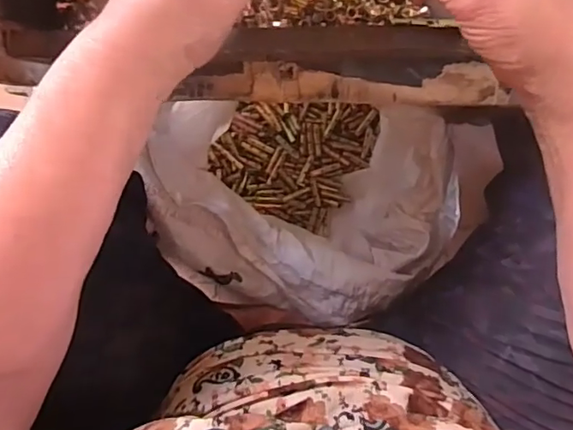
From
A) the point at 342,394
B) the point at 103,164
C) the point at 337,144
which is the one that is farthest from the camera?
the point at 337,144

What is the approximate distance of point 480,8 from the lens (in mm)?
238

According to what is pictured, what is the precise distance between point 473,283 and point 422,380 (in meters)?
0.097

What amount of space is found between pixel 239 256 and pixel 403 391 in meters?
0.245

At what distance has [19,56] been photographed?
1.054 feet

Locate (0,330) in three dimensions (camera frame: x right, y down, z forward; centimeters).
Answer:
(-14.6, 5.9, 27.2)

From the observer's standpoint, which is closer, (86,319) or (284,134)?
(86,319)

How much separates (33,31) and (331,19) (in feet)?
0.614

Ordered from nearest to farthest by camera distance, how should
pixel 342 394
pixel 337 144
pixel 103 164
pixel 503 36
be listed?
pixel 503 36, pixel 103 164, pixel 342 394, pixel 337 144

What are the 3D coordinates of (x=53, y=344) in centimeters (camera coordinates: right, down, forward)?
(-13.6, 7.6, 31.1)

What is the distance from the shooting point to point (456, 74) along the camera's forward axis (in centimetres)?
37.7

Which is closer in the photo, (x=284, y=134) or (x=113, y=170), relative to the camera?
(x=113, y=170)

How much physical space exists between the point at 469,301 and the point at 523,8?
0.829 ft

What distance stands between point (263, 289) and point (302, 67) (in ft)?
0.878

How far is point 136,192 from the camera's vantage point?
43.6cm

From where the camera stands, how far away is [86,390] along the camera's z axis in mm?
379

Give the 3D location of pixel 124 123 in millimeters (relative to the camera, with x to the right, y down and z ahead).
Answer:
(-83, -47, 267)

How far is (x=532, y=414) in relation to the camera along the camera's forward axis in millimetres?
380

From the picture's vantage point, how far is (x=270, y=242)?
55.5 centimetres

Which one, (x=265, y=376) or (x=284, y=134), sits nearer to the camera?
(x=265, y=376)

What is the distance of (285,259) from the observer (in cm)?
54.9

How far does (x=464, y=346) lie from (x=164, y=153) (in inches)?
12.19

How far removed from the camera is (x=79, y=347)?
14.58 inches
